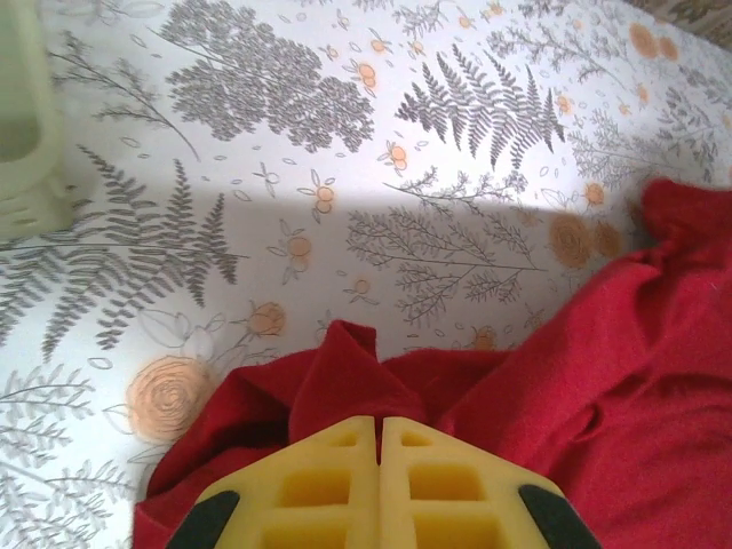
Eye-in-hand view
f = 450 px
Question: Which lies at a shorter distance from the camera: the spot at (x=150, y=119) or the spot at (x=367, y=55)?
Answer: The spot at (x=150, y=119).

Question: Work out how far the spot at (x=9, y=319) is from the camera's viewpoint.
Answer: 18.9 cm.

Question: what is distance of the spot at (x=185, y=229) to the camera
Answer: 22.6 cm.

Question: Which sits further from the lens, the spot at (x=212, y=18) or the spot at (x=418, y=52)?
Answer: The spot at (x=418, y=52).

Question: Can you tell how far the spot at (x=247, y=176) is from the camera?
Answer: 24.6 cm.

Question: How far off is the spot at (x=9, y=319) from the spot at (x=418, y=52)?
Answer: 29.1 cm.

